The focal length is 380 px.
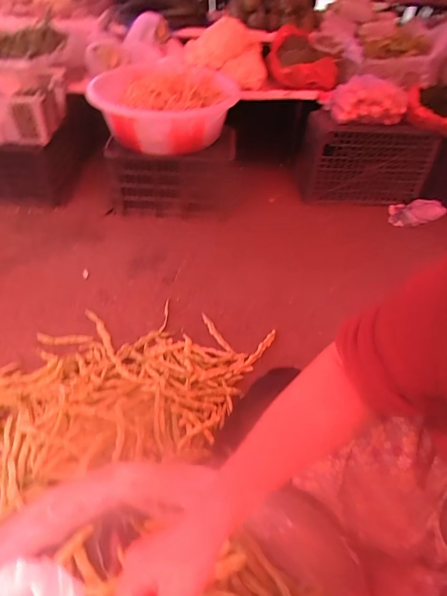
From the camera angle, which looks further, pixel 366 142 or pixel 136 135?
pixel 366 142

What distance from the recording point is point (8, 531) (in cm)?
41.7

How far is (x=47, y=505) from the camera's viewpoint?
0.448 m

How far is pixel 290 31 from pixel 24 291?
1790mm

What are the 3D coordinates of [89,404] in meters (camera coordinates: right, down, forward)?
(-0.308, 0.244, 0.869)

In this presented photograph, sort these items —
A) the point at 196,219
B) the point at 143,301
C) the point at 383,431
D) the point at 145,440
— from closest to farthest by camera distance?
the point at 383,431, the point at 145,440, the point at 143,301, the point at 196,219

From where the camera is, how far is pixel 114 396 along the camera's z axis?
903mm

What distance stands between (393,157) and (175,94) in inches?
36.83

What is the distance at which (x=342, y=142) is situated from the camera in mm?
1552

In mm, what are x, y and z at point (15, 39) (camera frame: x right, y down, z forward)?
(-784, -973, 1421)

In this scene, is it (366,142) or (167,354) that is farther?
(366,142)

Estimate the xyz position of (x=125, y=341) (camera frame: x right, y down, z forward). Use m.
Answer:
(-0.287, 0.127, 1.103)

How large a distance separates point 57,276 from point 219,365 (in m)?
0.652

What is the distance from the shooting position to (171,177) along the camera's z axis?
1377 mm

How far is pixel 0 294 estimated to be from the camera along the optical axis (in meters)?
1.220

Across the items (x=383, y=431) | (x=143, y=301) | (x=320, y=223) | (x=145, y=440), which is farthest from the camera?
(x=320, y=223)

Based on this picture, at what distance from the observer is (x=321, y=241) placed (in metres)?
1.668

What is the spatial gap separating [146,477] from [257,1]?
2.384 metres

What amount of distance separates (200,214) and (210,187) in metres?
0.110

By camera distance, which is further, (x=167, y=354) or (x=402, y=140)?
(x=402, y=140)

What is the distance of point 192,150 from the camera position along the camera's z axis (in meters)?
1.331

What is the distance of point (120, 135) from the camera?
50.41 inches

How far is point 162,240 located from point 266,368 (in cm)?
64.2
